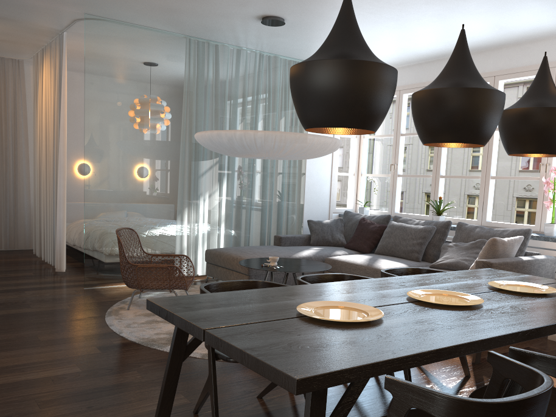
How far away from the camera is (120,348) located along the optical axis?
371 cm

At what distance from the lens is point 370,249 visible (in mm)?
6290

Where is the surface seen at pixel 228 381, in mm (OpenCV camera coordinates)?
(-299, 1042, 3177)

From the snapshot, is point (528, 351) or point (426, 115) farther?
point (426, 115)

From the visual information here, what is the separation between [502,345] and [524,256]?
306 cm

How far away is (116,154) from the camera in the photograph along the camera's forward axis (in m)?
5.76

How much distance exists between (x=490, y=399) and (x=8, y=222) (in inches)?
311

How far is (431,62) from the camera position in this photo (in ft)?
22.1

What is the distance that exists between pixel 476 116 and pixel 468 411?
1.38 meters

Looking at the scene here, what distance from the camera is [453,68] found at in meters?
2.44

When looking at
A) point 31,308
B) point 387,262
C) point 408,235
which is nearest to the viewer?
point 31,308

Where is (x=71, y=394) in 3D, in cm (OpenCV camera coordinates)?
(-113, 102, 289)

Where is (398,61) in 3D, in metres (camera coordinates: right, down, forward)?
(1.51, -1.84, 6.89)

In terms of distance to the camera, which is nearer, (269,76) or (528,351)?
(528,351)

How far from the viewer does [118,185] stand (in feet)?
19.0

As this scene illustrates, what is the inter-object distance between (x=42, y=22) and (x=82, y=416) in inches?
186

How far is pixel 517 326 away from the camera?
2.10 metres

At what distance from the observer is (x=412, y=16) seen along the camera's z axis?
16.8 ft

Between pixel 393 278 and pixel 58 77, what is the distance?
4.93 metres

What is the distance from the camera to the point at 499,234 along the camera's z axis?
522 centimetres

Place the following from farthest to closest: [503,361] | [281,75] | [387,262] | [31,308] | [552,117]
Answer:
[281,75] > [387,262] > [31,308] > [552,117] > [503,361]

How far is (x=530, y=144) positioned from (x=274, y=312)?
1631mm

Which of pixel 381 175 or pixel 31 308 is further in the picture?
pixel 381 175
